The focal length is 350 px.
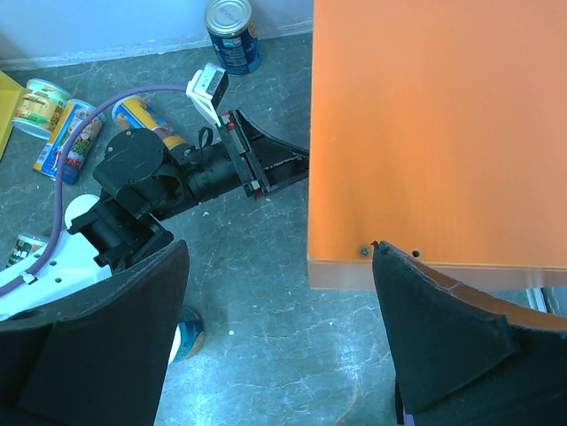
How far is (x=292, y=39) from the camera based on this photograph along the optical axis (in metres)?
0.683

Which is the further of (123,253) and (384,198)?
(123,253)

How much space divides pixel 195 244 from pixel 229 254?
0.063m

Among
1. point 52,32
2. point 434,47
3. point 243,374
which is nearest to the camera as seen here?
point 434,47

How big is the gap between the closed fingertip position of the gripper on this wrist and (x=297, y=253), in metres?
0.426

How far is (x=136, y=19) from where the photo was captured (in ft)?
2.063

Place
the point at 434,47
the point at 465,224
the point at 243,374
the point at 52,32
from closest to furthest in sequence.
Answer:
the point at 465,224 → the point at 434,47 → the point at 243,374 → the point at 52,32

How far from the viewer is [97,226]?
1.177 ft

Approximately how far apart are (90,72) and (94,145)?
0.171 metres

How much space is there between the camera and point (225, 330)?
0.549 meters

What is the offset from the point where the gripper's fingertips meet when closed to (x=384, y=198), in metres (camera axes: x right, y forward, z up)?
(0.067, 0.074, 0.027)

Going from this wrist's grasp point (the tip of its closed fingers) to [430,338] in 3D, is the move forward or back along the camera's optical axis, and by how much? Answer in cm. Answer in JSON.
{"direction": "back", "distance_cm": 5.6}

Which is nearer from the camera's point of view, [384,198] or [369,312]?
[384,198]

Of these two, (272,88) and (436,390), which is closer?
(436,390)

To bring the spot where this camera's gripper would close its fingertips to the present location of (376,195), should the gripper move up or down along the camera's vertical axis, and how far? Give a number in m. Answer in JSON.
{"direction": "up", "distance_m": 0.029}

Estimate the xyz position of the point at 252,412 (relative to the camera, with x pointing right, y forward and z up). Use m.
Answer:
(-0.046, 0.515, -0.297)

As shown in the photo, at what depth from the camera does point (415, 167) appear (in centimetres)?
22.9

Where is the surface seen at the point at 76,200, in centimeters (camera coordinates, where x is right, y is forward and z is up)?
(-33.1, 55.0, 2.2)

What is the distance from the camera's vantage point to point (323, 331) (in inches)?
21.15

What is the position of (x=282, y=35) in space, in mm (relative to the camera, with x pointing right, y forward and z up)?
(-2, 686, 356)

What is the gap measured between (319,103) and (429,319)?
18.9 cm

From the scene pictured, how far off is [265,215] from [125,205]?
289mm

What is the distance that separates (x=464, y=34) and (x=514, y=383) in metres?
0.276

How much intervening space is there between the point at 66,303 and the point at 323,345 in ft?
1.624

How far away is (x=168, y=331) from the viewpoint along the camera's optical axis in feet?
0.414

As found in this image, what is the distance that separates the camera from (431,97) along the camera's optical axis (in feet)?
0.805

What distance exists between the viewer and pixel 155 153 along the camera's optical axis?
1.024 ft
